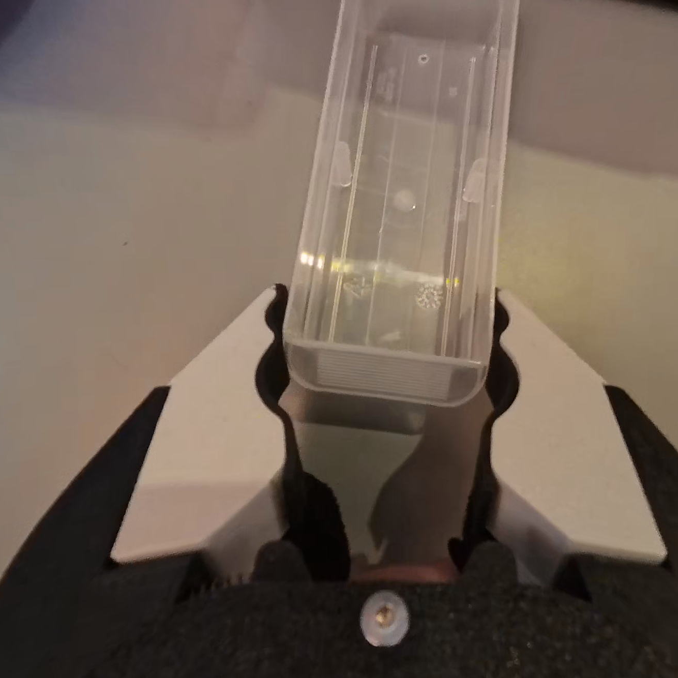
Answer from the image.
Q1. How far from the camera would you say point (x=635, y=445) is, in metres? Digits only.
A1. 0.07

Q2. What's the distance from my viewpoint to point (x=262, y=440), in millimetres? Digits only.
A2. 81

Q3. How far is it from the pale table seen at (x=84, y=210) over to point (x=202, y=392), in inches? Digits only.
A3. 5

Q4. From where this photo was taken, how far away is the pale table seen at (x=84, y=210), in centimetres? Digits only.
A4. 17

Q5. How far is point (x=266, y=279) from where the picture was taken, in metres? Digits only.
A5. 0.16

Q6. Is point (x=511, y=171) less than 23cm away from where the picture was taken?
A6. yes

